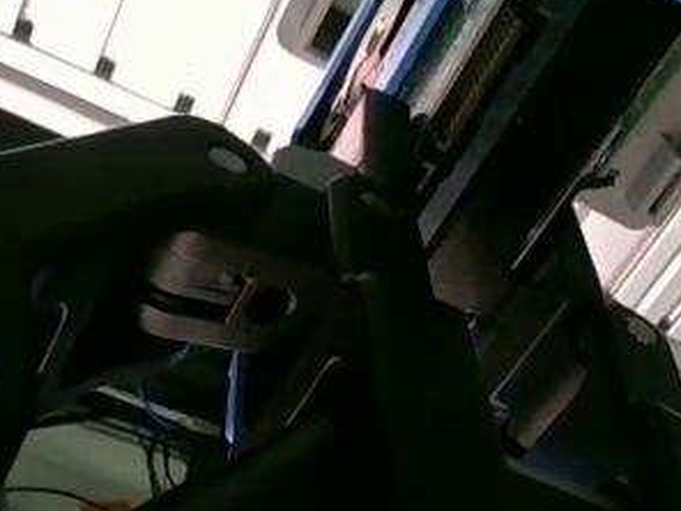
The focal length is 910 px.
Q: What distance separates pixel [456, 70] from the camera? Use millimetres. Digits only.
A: 143
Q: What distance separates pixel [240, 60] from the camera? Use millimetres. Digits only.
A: 425
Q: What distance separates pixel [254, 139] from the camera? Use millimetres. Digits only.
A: 445
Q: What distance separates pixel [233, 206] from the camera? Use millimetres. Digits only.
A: 107
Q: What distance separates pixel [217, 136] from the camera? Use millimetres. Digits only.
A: 115
